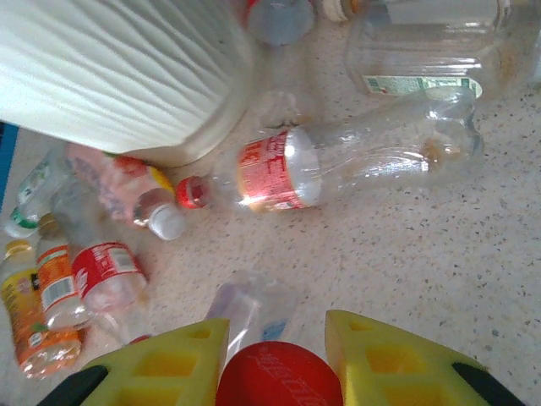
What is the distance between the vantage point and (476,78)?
0.202 meters

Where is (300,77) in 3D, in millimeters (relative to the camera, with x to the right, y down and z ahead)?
(28, -124, 317)

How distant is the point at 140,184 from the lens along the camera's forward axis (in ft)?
1.071

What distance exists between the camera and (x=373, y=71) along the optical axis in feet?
0.764

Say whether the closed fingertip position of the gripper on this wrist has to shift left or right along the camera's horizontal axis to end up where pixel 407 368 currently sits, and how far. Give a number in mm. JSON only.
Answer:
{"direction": "right", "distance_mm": 27}

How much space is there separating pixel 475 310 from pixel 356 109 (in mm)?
175

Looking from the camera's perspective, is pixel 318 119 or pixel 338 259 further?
pixel 318 119

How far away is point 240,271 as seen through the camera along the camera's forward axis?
0.306 meters

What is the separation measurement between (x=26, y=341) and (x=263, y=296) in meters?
0.285

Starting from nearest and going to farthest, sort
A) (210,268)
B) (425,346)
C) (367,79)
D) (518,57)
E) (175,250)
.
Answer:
(425,346)
(518,57)
(367,79)
(210,268)
(175,250)

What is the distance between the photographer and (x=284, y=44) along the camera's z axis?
0.327m

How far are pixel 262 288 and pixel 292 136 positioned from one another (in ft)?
0.439

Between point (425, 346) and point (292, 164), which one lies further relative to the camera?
point (292, 164)

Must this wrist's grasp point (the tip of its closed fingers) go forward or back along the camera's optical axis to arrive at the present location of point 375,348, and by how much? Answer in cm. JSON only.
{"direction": "back", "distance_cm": 2.3}

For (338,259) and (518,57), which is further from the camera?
(338,259)

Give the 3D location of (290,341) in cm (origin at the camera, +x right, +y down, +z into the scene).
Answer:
(1.5, 10.9, 26.6)

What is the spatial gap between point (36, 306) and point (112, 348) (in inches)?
4.31

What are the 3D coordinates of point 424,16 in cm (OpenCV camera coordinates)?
(10.5, -13.0, 22.5)

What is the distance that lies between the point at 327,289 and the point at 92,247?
0.245 metres

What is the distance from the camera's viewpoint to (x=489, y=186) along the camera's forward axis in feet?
0.712

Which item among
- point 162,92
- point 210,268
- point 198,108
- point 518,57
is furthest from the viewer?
point 210,268

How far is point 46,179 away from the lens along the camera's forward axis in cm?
42.7

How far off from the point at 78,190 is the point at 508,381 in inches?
19.31

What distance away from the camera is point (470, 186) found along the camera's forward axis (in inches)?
8.78

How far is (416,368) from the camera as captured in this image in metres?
0.065

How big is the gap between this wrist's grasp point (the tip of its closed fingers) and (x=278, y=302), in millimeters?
192

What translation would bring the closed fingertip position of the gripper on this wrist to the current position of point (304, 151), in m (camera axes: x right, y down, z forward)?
(0.022, -0.073, 0.140)
